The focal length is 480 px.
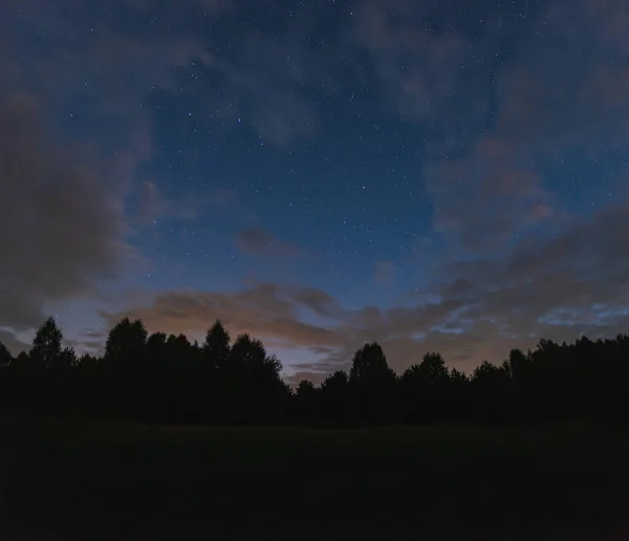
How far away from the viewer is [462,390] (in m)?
67.8

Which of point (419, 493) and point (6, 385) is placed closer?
point (419, 493)

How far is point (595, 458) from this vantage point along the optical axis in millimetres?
25109

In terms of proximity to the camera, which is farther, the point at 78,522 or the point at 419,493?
the point at 419,493

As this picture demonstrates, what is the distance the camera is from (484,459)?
75.2 ft

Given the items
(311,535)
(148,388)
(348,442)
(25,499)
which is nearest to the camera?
(311,535)

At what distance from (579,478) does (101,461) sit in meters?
20.9

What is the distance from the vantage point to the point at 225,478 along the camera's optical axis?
18.6 m

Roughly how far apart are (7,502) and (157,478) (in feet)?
16.3

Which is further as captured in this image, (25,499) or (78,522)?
(25,499)

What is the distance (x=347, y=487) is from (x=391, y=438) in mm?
13859

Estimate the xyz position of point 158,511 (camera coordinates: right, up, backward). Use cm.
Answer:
(-471, -728, -1446)

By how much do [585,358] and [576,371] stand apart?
5.37 m

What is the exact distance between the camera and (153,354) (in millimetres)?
79250

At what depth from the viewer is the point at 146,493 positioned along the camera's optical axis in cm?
1658

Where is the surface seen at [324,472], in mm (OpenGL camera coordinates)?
(421, -8530, -20203)

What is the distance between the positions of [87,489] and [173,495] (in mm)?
3366

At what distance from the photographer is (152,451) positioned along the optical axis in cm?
2420

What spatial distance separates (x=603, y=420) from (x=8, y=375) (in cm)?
8541

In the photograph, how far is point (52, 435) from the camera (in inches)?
1148

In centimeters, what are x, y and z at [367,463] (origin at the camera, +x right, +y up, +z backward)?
(242, -885, -2188)

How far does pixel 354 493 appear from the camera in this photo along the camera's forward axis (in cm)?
1706

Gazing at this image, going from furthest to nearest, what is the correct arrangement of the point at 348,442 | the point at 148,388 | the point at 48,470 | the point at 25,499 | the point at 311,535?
the point at 148,388, the point at 348,442, the point at 48,470, the point at 25,499, the point at 311,535
